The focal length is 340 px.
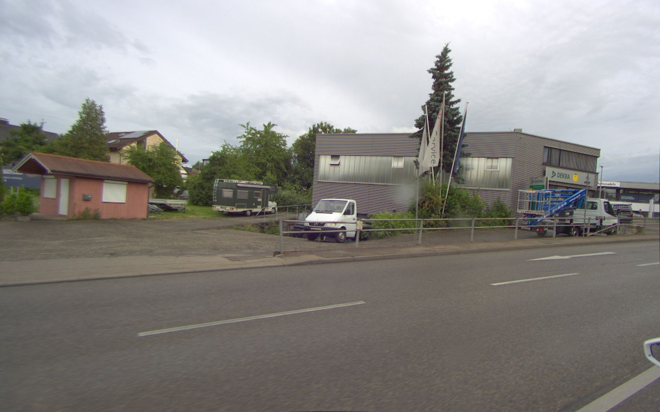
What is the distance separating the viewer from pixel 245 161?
4829 cm

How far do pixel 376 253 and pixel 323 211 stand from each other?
6.65 m

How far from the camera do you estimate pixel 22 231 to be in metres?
12.4

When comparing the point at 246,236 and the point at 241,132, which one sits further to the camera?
the point at 241,132

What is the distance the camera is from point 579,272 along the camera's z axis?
773 cm

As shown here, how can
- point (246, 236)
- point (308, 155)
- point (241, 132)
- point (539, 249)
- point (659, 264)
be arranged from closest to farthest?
point (659, 264) → point (539, 249) → point (246, 236) → point (241, 132) → point (308, 155)

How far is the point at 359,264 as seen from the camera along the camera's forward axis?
8005mm

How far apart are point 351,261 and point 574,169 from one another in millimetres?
28759

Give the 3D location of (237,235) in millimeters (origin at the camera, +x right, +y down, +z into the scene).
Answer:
(-4180, 1132, 14869)

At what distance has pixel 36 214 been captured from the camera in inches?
684

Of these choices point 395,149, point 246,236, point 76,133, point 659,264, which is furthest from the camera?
point 76,133

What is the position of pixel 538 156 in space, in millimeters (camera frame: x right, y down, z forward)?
(16499, -3971, 27071)

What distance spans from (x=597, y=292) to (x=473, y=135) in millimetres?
23069

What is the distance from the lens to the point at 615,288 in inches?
251

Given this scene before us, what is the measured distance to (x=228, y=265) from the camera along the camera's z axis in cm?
756

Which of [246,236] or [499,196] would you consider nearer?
[246,236]

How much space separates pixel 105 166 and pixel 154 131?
38896 mm

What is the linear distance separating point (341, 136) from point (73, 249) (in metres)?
24.5

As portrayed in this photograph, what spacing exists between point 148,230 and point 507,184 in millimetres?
24553

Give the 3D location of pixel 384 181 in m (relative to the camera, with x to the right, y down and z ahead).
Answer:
(4.61, -2.32, 29.80)

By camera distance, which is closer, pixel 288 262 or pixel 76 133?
pixel 288 262

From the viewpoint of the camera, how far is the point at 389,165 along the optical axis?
29.8 m

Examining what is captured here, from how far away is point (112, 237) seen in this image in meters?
12.3
